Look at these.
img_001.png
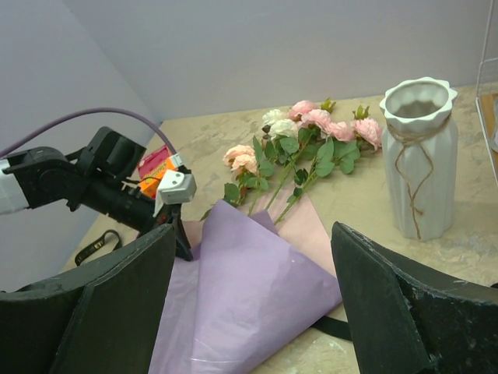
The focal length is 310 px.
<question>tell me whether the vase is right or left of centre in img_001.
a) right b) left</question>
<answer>a</answer>
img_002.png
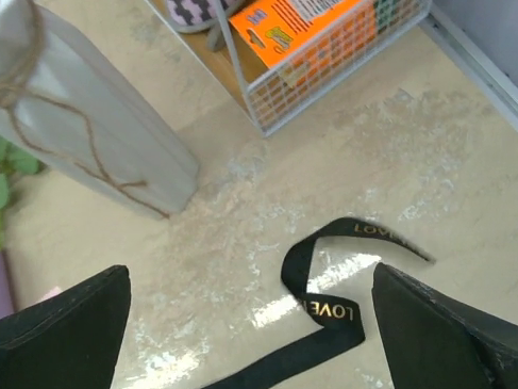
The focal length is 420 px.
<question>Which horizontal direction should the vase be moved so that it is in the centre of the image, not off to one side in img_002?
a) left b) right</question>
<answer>b</answer>
